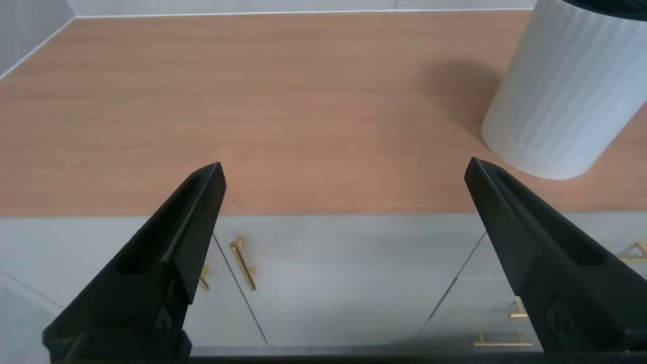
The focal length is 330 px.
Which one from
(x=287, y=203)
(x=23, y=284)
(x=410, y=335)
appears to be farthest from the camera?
(x=410, y=335)

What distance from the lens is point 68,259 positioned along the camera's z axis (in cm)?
52.0

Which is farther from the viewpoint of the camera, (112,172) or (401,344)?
(401,344)

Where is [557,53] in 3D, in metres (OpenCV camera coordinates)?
(0.255, -0.146, 0.357)

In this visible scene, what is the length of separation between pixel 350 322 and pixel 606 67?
664 mm

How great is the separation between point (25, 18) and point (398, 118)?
82.5cm

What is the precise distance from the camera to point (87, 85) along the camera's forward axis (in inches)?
25.05

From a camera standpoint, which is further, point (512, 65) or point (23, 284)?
point (23, 284)

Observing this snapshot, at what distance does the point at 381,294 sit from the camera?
64.1 centimetres

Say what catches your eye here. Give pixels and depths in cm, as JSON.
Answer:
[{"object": "holder", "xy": [566, 86], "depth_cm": 36.2}]

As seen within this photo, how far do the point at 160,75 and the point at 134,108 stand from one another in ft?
0.373

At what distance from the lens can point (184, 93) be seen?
607mm

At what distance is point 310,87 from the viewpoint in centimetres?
60.5

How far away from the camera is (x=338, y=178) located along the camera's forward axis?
0.454 metres

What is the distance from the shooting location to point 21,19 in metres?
0.699

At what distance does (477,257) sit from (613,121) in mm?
254

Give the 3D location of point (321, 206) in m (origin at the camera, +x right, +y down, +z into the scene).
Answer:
(-0.001, 0.025, 0.424)

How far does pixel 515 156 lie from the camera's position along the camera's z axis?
451 mm
